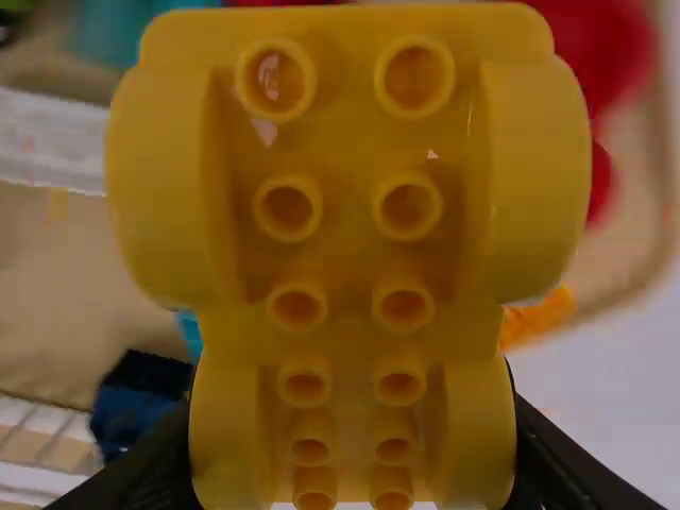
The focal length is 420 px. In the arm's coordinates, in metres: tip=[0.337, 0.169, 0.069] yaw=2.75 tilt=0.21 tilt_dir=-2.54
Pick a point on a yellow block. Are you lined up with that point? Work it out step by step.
Yellow block: at (345, 262)
Spot straight below the gripper: (351, 409)
Offset right in the image ≈ -0.002 m
Offset up in the image ≈ 0.040 m
Image right, in the arm's axes = (cos(yaw), sin(yaw)) = (cos(2.75), sin(2.75)) = (-0.924, 0.382)
Image up, in the arm's axes = (-sin(yaw), cos(yaw)) = (-0.382, -0.924)
Move = offset right × image right + offset up × image up = -0.002 × (-0.924, 0.382) + 0.040 × (-0.382, -0.924) = (-0.013, -0.038) m
Goal = tip + move = (0.337, 0.169) + (-0.013, -0.038) = (0.324, 0.131) m
Length of the move = √((-0.013)² + (-0.038)²) = 0.040 m
Lined up (within 0.02 m)? 0.040 ≥ 0.02, so no
